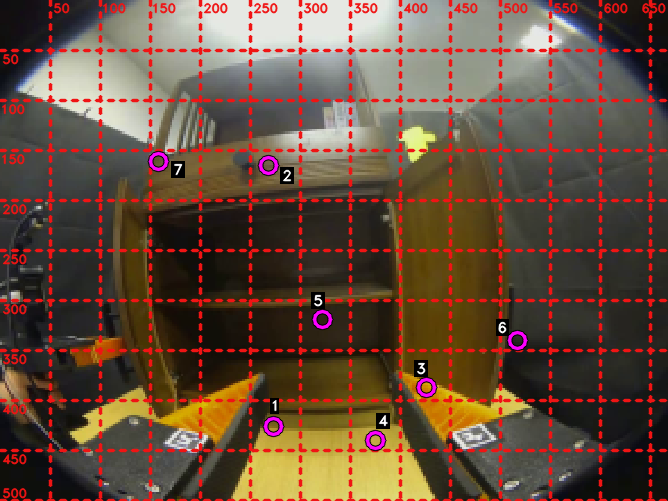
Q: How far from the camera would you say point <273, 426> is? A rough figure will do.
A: It's about 50 cm away.
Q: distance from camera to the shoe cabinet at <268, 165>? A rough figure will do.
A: Close to 50 cm.
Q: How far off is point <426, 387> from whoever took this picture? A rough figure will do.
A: Estimated at 11 cm.
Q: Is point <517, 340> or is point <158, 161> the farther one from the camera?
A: That's point <517, 340>.
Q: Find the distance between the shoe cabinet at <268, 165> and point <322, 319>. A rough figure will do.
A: 62 cm or so.
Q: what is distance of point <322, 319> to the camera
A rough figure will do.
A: Depth: 88 cm.
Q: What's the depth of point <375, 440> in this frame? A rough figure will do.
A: Roughly 43 cm.
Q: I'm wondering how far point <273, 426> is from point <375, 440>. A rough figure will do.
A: It's about 27 cm.
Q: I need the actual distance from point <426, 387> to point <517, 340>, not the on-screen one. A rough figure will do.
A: Just about 91 cm.
